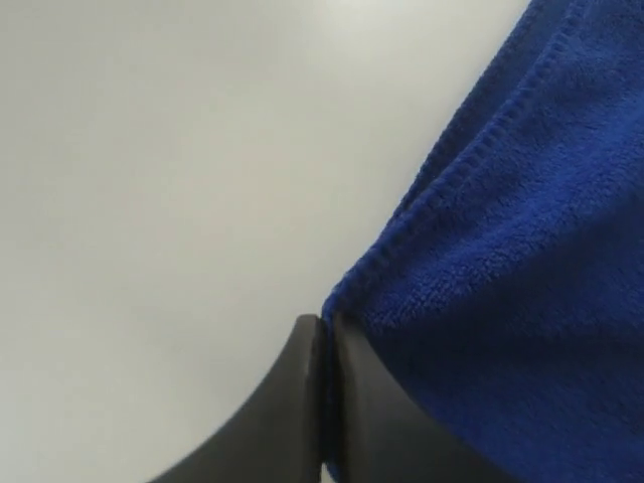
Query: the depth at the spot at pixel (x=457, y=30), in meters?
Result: 0.198 m.
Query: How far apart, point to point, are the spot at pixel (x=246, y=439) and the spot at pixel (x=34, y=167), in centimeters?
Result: 17.3 cm.
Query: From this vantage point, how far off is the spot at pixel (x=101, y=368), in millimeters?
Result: 174 mm.
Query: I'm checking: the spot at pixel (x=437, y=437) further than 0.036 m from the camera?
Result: Yes.
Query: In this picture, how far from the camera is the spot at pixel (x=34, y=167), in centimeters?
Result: 19.8 cm.
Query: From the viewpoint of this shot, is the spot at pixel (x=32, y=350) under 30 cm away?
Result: Yes.
